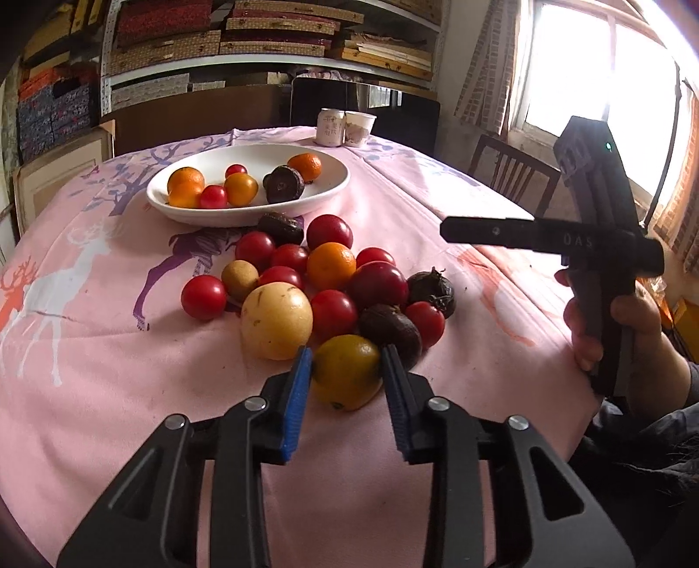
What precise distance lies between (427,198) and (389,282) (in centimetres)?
26.1

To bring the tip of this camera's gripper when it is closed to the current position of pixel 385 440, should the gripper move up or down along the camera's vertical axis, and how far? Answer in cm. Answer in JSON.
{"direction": "down", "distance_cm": 4.0}

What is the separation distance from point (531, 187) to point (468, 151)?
2.564ft

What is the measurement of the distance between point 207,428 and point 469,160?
177.7 cm

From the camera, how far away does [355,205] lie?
322mm

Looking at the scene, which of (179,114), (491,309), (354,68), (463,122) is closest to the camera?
(491,309)

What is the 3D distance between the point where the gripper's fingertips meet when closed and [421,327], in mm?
53

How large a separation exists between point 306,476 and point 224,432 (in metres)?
0.06

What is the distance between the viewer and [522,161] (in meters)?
0.76

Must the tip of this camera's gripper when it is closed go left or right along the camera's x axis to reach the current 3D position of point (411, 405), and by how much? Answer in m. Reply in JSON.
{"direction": "right", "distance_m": 0.021}

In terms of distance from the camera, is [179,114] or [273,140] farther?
[179,114]

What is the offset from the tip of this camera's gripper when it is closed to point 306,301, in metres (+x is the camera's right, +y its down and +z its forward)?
(-0.021, -0.027, 0.017)

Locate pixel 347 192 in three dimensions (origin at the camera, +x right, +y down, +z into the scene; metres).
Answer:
(0.002, -0.129, 0.350)

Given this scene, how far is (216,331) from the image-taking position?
15.7 cm

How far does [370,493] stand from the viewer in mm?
93

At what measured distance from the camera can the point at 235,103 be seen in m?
0.96

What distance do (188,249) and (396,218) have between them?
232mm

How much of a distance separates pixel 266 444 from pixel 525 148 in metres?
1.71

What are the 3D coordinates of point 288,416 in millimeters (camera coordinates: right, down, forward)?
(-17, 39, 73)

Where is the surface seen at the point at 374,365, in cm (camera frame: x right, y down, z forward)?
(1.3, 3.5, 11.7)

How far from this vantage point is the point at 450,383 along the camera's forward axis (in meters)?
0.15

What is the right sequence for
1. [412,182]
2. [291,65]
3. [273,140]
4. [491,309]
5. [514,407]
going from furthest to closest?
[291,65]
[273,140]
[412,182]
[491,309]
[514,407]

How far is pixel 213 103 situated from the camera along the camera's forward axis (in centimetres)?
90.8

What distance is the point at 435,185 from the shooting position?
0.43m

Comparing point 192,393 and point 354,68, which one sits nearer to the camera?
point 192,393

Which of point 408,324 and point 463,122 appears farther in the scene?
point 463,122

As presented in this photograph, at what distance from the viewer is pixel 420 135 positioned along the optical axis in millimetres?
1431
